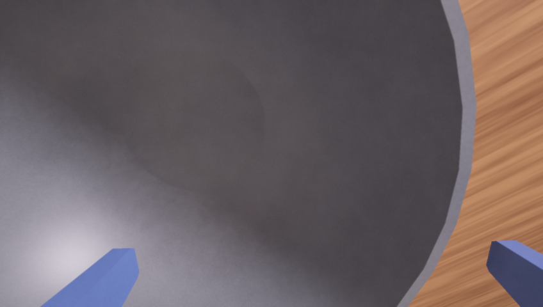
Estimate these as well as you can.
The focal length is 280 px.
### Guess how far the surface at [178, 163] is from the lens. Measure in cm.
The surface at [178, 163] sits about 14 cm away.

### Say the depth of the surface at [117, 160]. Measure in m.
I'd say 0.14 m.

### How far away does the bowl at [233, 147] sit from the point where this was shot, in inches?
Its depth is about 6 in.

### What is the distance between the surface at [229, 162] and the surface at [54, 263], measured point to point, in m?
About 0.09 m, straight-line.

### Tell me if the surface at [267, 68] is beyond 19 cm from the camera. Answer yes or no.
No

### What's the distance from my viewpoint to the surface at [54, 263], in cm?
Depth: 12 cm.

